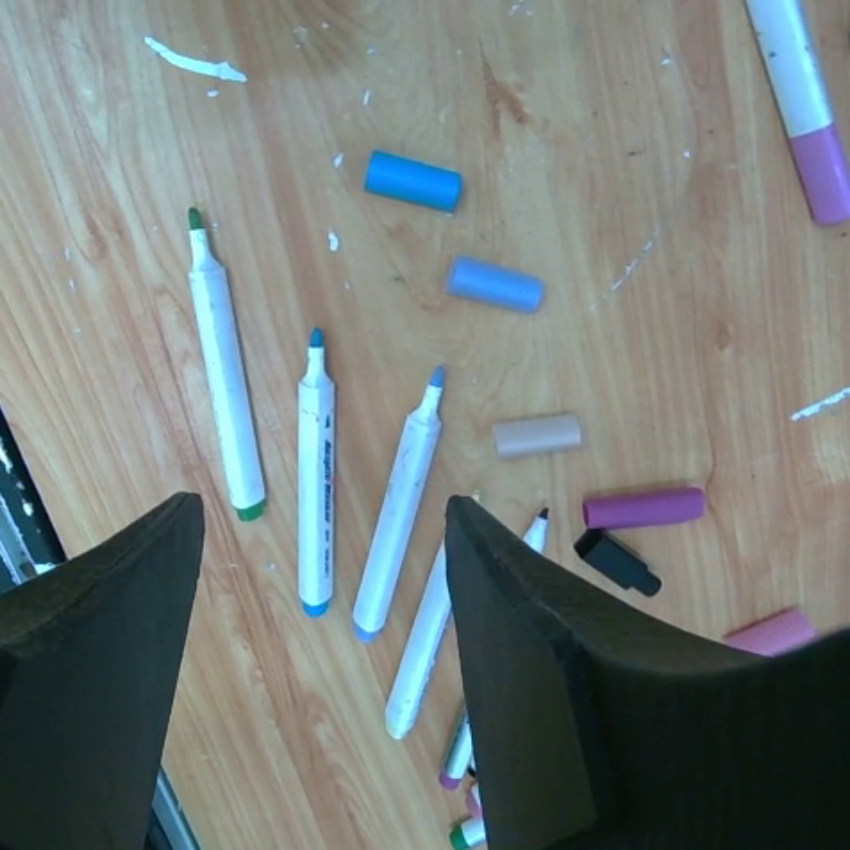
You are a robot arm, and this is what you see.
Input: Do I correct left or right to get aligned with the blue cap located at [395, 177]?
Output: Right, as far as I can tell.
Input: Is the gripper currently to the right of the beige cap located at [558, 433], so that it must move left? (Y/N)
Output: N.
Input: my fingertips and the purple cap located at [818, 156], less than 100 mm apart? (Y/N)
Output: N.
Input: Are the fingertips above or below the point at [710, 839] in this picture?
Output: In the picture, the fingertips are above the point at [710, 839].
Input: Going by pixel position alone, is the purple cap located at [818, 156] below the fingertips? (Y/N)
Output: N.
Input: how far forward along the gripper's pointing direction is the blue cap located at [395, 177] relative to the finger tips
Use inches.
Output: About 4.8 in, forward only.
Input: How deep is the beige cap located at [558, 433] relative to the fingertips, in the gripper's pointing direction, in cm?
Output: That'd be 7.6 cm.
